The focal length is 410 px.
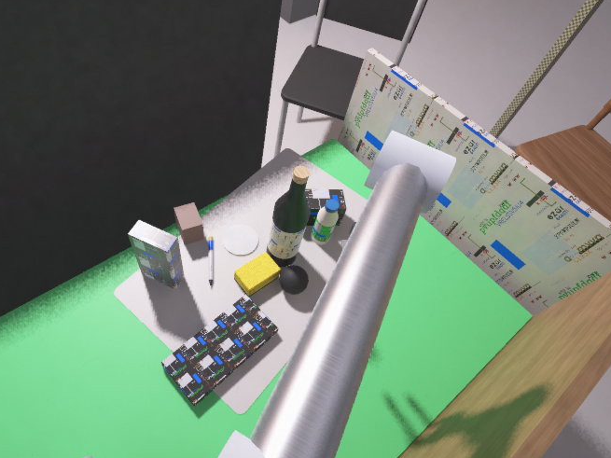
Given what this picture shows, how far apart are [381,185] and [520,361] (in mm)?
520

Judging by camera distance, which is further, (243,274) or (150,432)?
(243,274)

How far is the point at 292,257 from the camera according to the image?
96.2 centimetres

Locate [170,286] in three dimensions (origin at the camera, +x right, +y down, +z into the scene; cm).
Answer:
(-30.6, 13.1, 89.9)

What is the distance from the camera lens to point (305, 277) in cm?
91.4

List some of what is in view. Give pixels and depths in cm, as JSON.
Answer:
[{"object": "box", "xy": [219, 349], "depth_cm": 82.4}, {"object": "block", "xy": [188, 223], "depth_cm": 92.6}, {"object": "bottle", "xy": [325, 222], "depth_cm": 95.9}, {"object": "ball", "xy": [294, 280], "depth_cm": 89.9}]

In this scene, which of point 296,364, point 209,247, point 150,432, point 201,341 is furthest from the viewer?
point 209,247

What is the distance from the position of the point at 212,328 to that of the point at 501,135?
2239 millimetres

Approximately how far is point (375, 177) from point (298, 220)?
1.190 feet

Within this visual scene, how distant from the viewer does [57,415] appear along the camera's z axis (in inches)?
28.52

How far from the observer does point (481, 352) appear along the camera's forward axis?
0.96m

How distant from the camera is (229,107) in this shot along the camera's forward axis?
1319 mm

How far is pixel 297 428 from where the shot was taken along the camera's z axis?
25.6 cm

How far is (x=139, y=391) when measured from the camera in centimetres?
77.5

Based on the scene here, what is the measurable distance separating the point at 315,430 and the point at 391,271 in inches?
6.10

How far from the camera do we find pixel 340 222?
1065 millimetres

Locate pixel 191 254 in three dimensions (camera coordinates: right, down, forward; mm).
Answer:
(-273, 61, 958)

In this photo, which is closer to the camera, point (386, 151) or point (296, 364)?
point (296, 364)
